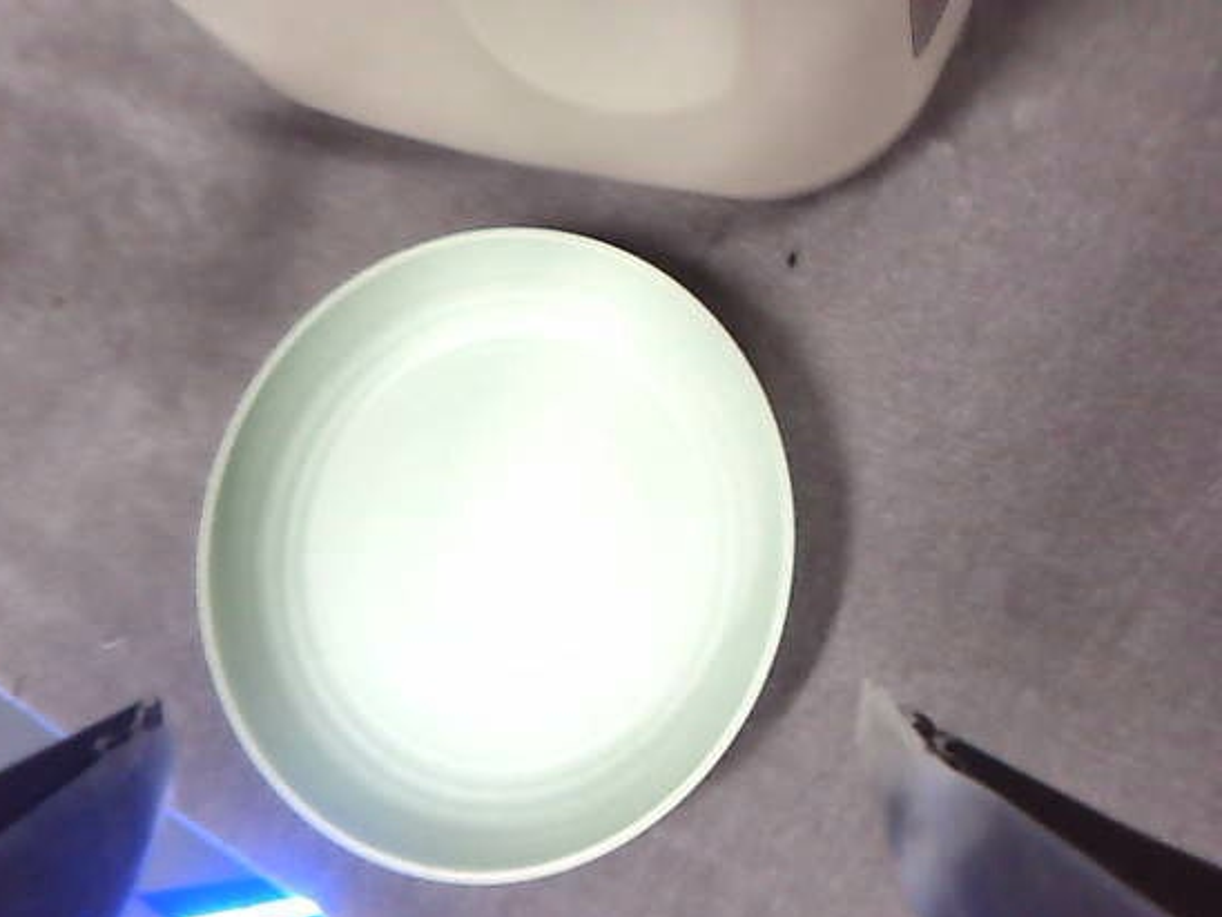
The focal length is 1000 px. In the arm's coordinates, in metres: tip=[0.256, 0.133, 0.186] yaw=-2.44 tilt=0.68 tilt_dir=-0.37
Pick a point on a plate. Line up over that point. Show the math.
Plate: pixel (498, 547)
Going straight down, the gripper lands at: (723, 742)
Error right in the image ~ -0.073 m
Error up in the image ~ 0.062 m
Image right, in the arm's axes = (cos(yaw), sin(yaw)) = (cos(-2.44), sin(-2.44)) = (-0.764, -0.645)
Image up, in the arm's axes = (-sin(yaw), cos(yaw)) = (0.645, -0.764)
Move = error right * image right + error up * image up = -0.073 * (-0.764, -0.645) + 0.062 * (0.645, -0.764) = (0.096, 0.000) m
New position = tip + move = (0.256, 0.133) + (0.096, 0.000) = (0.352, 0.133) m
Distance to move = sqrt(0.096**2 + 0.000**2) = 0.096 m
Lined up to begin with (within 0.02 m)? 0.096 >= 0.02, so no
